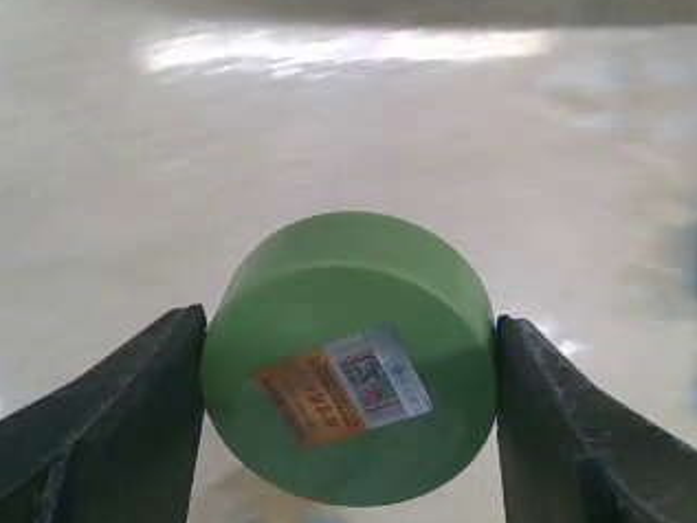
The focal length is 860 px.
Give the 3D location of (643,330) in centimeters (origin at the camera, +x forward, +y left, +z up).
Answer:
(32.5, -11.3, -2.6)

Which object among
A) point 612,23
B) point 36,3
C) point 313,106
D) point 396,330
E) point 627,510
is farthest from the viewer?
point 612,23

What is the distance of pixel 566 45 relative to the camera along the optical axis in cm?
30.0

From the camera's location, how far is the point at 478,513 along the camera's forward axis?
315 mm

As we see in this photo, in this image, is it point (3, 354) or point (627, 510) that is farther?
point (3, 354)

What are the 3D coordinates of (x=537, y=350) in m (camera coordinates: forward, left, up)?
(0.118, -0.026, -0.012)

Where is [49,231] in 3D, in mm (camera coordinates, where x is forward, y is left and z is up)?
(262, 89, 9)

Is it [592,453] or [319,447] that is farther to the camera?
[319,447]

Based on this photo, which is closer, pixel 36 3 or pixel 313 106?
pixel 36 3

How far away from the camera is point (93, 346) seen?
27.0cm

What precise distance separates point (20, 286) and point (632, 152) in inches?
8.48

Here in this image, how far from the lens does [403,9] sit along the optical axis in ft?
0.925

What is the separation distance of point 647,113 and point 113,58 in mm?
192

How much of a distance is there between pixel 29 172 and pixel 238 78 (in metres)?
0.069

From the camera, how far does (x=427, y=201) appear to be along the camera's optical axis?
0.963 feet

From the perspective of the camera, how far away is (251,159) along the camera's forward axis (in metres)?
0.275

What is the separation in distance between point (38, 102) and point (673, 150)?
225 millimetres

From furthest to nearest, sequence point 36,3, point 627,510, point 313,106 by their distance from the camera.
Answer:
point 313,106 → point 36,3 → point 627,510

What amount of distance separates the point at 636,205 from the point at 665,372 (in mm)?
67

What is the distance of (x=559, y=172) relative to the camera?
1.005ft

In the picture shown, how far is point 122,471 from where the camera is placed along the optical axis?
9.4 cm

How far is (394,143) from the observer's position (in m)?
0.288
